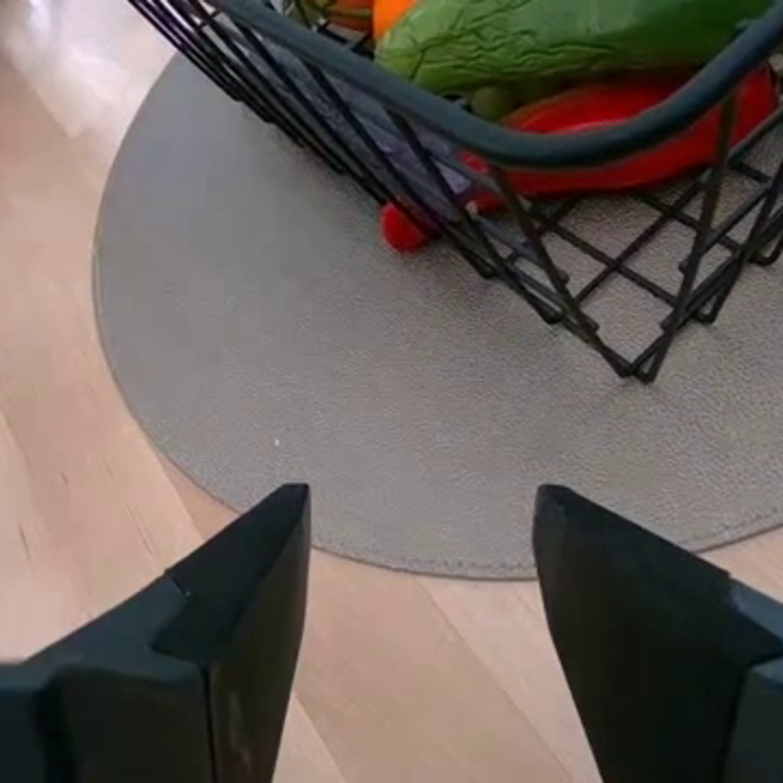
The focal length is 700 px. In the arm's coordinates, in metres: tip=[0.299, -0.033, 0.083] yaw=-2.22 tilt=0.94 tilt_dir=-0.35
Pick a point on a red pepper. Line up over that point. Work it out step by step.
Red pepper: at (620, 94)
Where the gripper would land: (537, 628)
Error right in the picture ≈ 0.050 m
Error up in the picture ≈ 0.151 m
Picture right, in the arm's axes = (cos(yaw), sin(yaw)) = (cos(-2.22), sin(-2.22)) = (-0.605, -0.797)
Picture up, in the arm's axes = (-sin(yaw), cos(yaw)) = (0.797, -0.605)
Move = error right * picture right + error up * picture up = 0.050 * (-0.605, -0.797) + 0.151 * (0.797, -0.605) = (0.090, -0.131) m
Goal = tip + move = (0.299, -0.033) + (0.090, -0.131) = (0.389, -0.164) m
Distance to move = sqrt(0.090^2 + (-0.131)^2) = 0.159 m
Lined up before moving (within 0.02 m)? 0.159 >= 0.02, so no
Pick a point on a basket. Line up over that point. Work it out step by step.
Basket: at (553, 272)
Where the gripper would land: (537, 628)
Error right in the picture ≈ 0.023 m
Error up in the picture ≈ 0.058 m
Picture right, in the arm's axes = (cos(yaw), sin(yaw)) = (cos(-2.22), sin(-2.22)) = (-0.605, -0.797)
Picture up, in the arm's axes = (-sin(yaw), cos(yaw)) = (0.797, -0.605)
Move = error right * picture right + error up * picture up = 0.023 * (-0.605, -0.797) + 0.058 * (0.797, -0.605) = (0.032, -0.053) m
Goal = tip + move = (0.299, -0.033) + (0.032, -0.053) = (0.331, -0.086) m
Distance to move = sqrt(0.032^2 + (-0.053)^2) = 0.062 m
Lined up before moving (within 0.02 m)? 0.062 >= 0.02, so no
